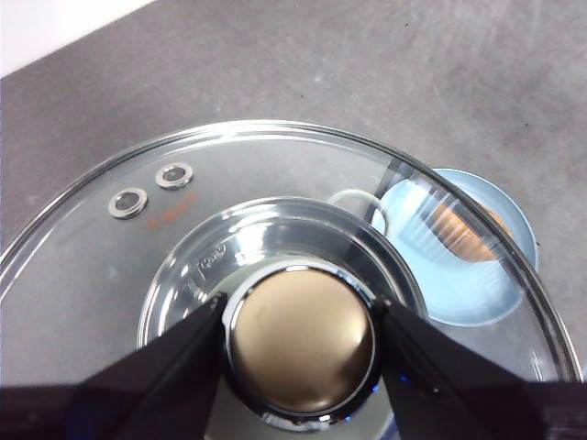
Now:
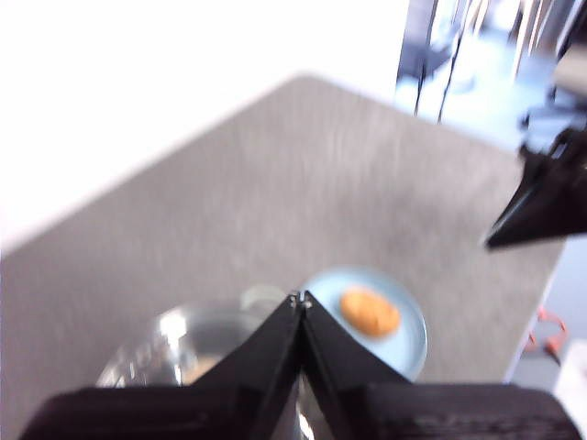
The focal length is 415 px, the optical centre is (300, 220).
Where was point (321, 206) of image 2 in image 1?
[426, 71]
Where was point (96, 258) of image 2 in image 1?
[143, 89]
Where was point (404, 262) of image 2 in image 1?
[521, 166]
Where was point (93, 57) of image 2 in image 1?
out of view
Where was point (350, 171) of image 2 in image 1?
[471, 28]
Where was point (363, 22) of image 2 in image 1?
out of view
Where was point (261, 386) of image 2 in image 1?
on the gripper
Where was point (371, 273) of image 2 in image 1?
[481, 174]
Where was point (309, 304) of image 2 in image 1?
on the gripper
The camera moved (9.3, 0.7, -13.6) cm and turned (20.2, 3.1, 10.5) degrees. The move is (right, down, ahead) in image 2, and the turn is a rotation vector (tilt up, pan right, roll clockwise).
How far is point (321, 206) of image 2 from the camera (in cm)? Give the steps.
In image 1: (426, 71)
Lens distortion: small
With the camera's turn undone = (426, 71) rotated by (-20.2, -3.1, -10.5) degrees = (380, 207)
Shift in x = 380 - 321 = 59 px
Pixels from centre = 380 - 300 = 80 px
Depth = (focal length * move right - pixels from centre * move ahead) / shift = (415 * 9.3 - 80 * (-13.6)) / 59 = (3859.5 - (-1088)) / 59 = 4947.5 / 59 = 83.9 cm
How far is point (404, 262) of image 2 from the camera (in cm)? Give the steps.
In image 1: (521, 166)
Lens distortion: small
With the camera's turn undone = (521, 166) rotated by (-20.2, -3.1, -10.5) degrees = (493, 276)
Shift in x = 493 - 404 = 89 px
Pixels from centre = 493 - 300 = 193 px
Depth = (focal length * move right - pixels from centre * move ahead) / shift = (415 * 9.3 - 193 * (-13.6)) / 89 = (3859.5 - (-2624.8)) / 89 = 6484.3 / 89 = 72.9 cm
